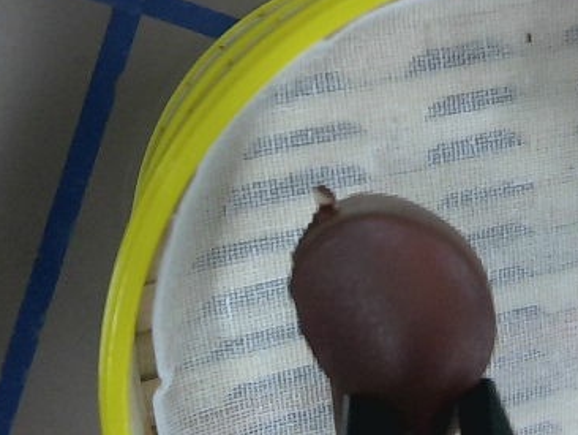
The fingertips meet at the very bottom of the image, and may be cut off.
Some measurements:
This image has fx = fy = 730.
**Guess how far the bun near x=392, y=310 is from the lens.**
approximately 141 mm

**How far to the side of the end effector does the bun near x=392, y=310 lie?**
7 mm left

